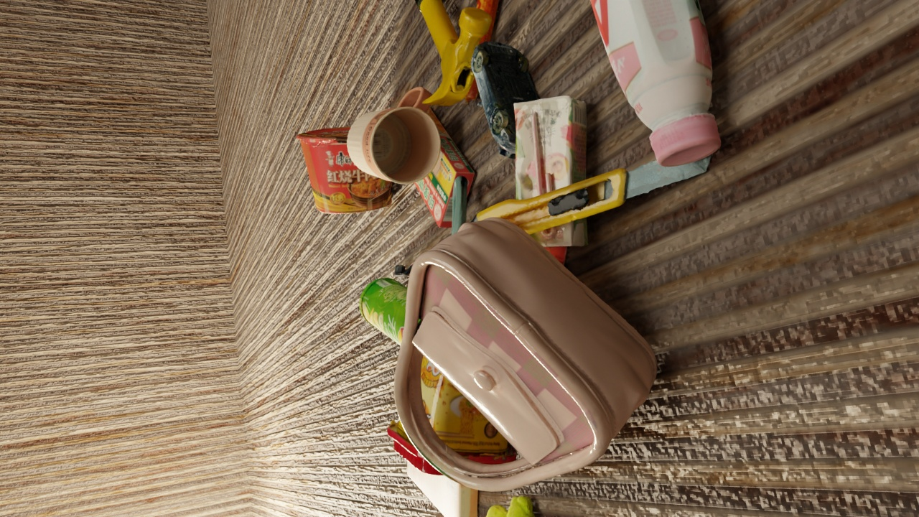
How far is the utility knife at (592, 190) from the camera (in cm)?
49.7
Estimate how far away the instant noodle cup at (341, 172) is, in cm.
93.4
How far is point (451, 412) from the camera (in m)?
0.626
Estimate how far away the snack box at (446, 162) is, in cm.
79.2
